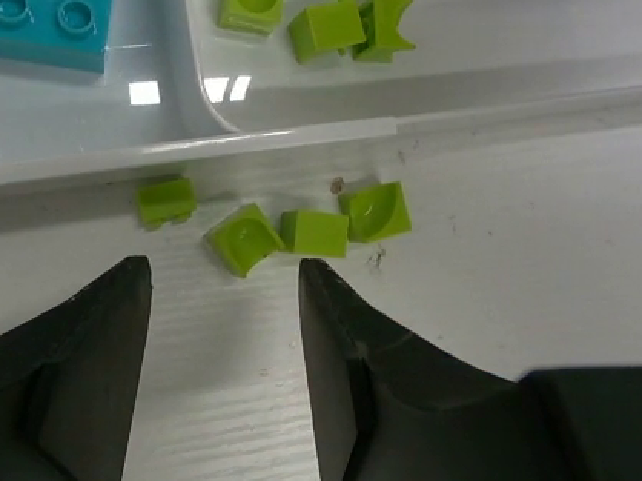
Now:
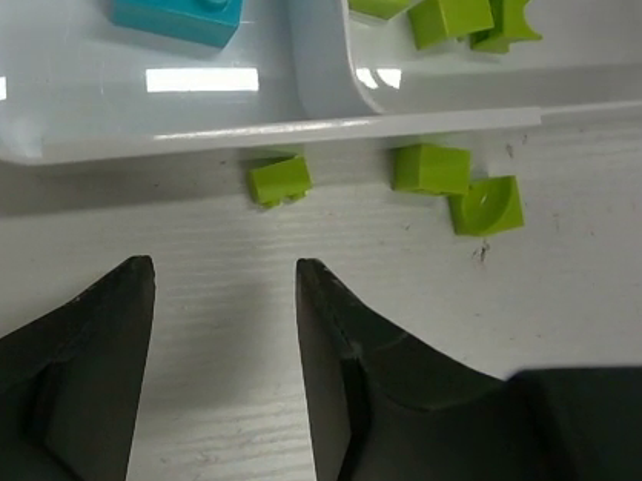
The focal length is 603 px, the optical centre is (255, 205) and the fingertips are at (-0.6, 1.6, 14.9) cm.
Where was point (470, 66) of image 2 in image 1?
[357, 76]
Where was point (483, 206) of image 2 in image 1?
[370, 213]
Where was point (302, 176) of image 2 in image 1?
[188, 193]
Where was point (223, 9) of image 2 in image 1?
[89, 37]
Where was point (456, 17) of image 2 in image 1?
[327, 32]
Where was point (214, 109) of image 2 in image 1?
[93, 133]
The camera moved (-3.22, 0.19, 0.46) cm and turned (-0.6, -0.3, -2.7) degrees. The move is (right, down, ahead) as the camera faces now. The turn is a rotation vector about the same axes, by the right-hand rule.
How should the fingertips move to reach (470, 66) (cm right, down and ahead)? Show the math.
Match in image 1: (357, 76)
Lens distortion: small
Corrected for the turn = (357, 76) rotated by (0.6, 0.3, 2.7) degrees = (367, 74)
Disparity in x = 367 - 470 = -103 px
Pixels from centre = 367 - 255 = 112 px
Depth = (focal length * move right - pixels from centre * move ahead) / disparity = (603 * (-3.22) - 112 * 0.46) / (-103) = (-1941.66 - 51.52) / (-103) = -1993.18 / (-103) = 19.4 cm
Right of the camera = (x - centre x) * depth / focal length = (470 - 255) * 19.4 / 603 = 6.9 cm
Down from the camera = (y - centre y) * depth / focal length = (66 - 205) * 19.4 / 603 = -4.5 cm
Offset = (right, down, depth) - fingertips = (6.9, -4.5, 19.4) - (-0.6, 1.6, 14.9) = (7.5, -6.1, 4.5) cm
Between the fingers? no
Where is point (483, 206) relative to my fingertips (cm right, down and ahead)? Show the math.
Match in image 1: (370, 213)
Lens distortion: small
Corrected for the turn = (370, 213) rotated by (0.6, 0.3, 2.7) degrees = (373, 212)
Disparity in x = 373 - 483 = -110 px
Pixels from centre = 373 - 255 = 118 px
Depth = (focal length * move right - pixels from centre * move ahead) / disparity = (603 * (-3.22) - 118 * 0.46) / (-110) = (-1941.66 - 54.28) / (-110) = -1995.94 / (-110) = 18.1 cm
Right of the camera = (x - centre x) * depth / focal length = (483 - 255) * 18.1 / 603 = 6.8 cm
Down from the camera = (y - centre y) * depth / focal length = (206 - 205) * 18.1 / 603 = 0.0 cm
Offset = (right, down, depth) - fingertips = (6.8, 0.0, 18.1) - (-0.6, 1.6, 14.9) = (7.4, -1.6, 3.2) cm
Between the fingers? no
